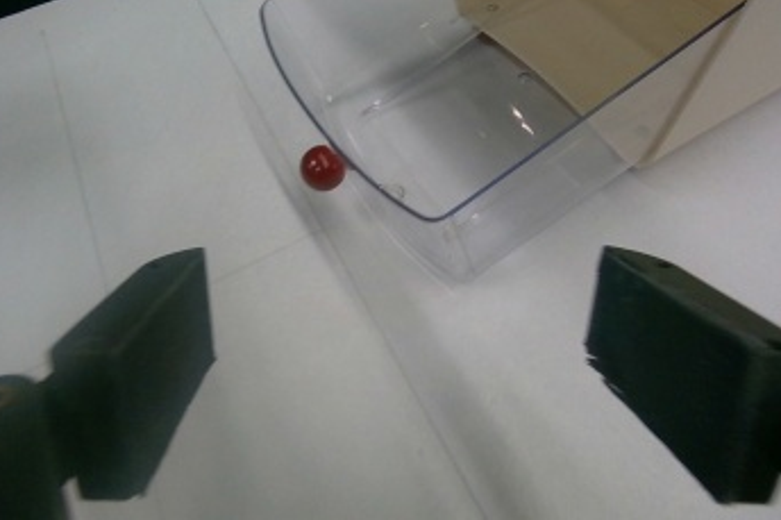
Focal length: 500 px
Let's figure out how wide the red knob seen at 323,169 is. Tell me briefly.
The estimated width of the red knob seen at 323,169 is 1.7 cm.

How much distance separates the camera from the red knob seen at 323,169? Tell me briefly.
The range from the camera to the red knob seen at 323,169 is 18.1 cm.

